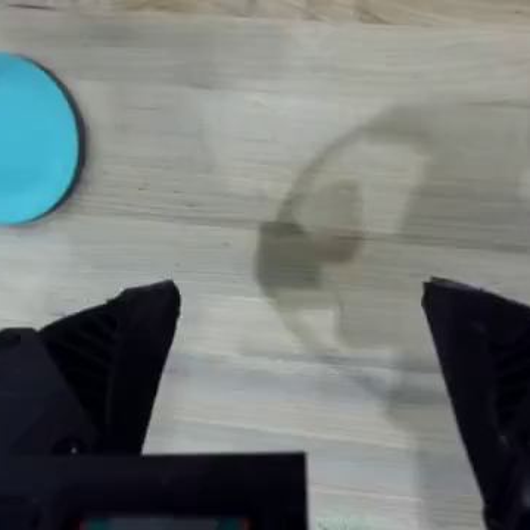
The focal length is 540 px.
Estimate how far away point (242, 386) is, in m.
0.384
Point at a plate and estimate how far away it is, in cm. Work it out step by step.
Location: (0, 139)
Endpoints: (1, 52), (1, 223)
Size in pixels = 223 - 52 = 171 px
Physical size ≈ 11.5 cm
Distance = focal length * physical size / size in pixels = 540 * 11.5 / 171 = 36.3 cm
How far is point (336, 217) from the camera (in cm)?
35.7
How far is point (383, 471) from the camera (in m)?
0.382
